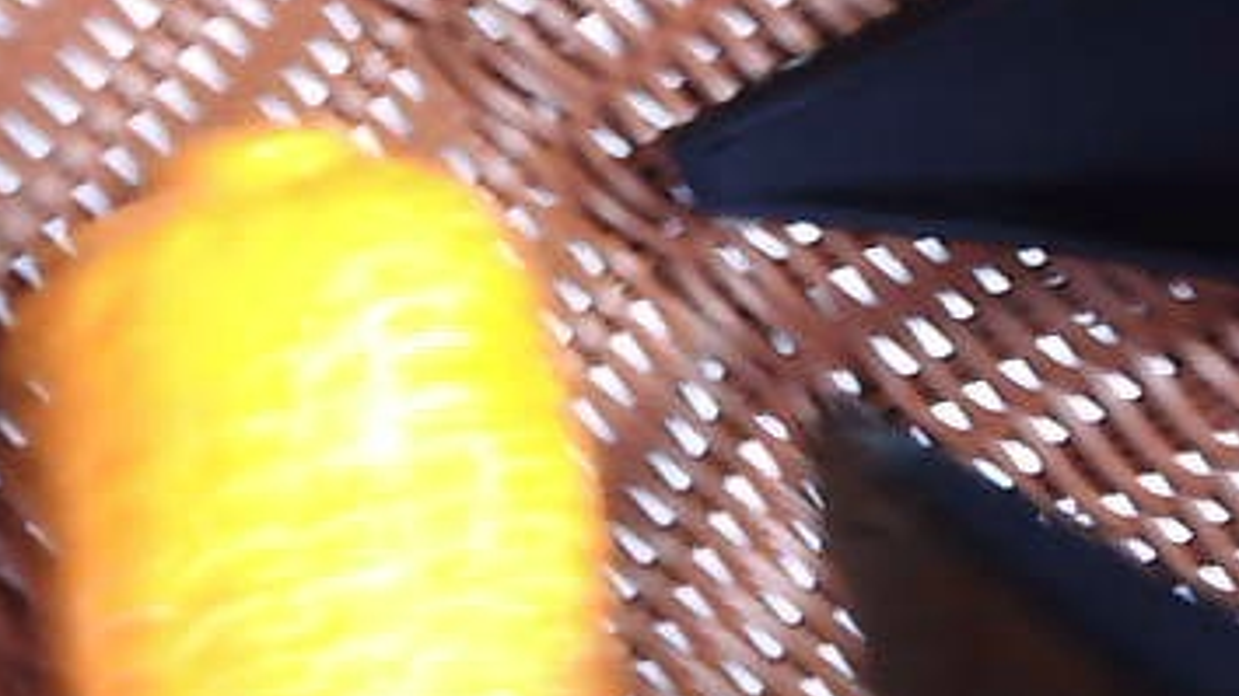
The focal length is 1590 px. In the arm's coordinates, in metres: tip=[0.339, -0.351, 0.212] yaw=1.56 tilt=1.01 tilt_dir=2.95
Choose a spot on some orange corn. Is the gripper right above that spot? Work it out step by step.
Orange corn: pixel (327, 620)
Going straight down, the gripper lands at: (291, 599)
Error right in the image ≈ 0.004 m
Error up in the image ≈ -0.002 m
Image right, in the arm's axes = (cos(yaw), sin(yaw)) = (cos(1.56), sin(1.56)) = (0.011, 1.000)
Image up, in the arm's axes = (-sin(yaw), cos(yaw)) = (-1.000, 0.011)
Move = error right × image right + error up × image up = 0.004 × (0.011, 1.000) + (-0.002) × (-1.000, 0.011) = (0.002, 0.004) m
New position = tip + move = (0.339, -0.351) + (0.002, 0.004) = (0.341, -0.347) m
Distance to move = √(0.002² + 0.004²) = 0.004 m
Lined up (within 0.02 m)? 0.004 < 0.02, so yes
